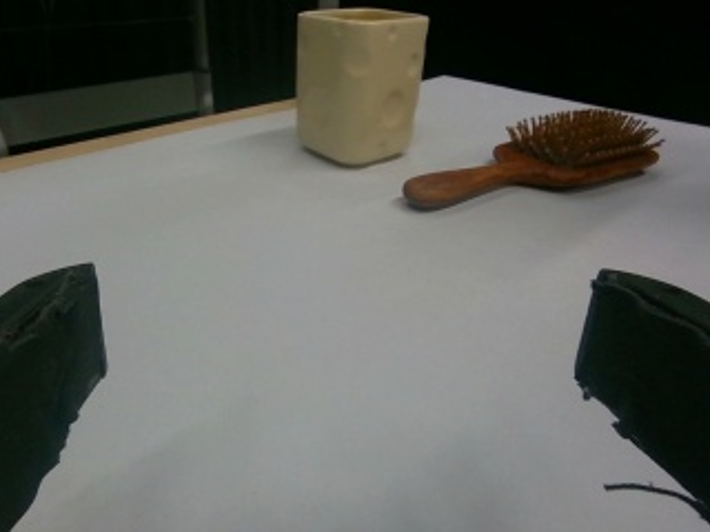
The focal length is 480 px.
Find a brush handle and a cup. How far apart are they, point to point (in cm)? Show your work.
Brush handle: at (433, 191), depth ≈ 32.4 cm
Cup: at (362, 43), depth ≈ 34.3 cm
Offset across the image ≈ 11.8 cm
Depth offset = 34.3 − 32.4 = 1.9 cm
Total distance = √(offset across the image² + depth offset²) = √(11.8² + 1.9²) = 12.0 cm
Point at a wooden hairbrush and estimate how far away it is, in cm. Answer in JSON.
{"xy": [584, 147], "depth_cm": 37.1}
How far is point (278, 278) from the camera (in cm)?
26.1
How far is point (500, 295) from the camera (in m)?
0.249
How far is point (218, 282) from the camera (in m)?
0.256
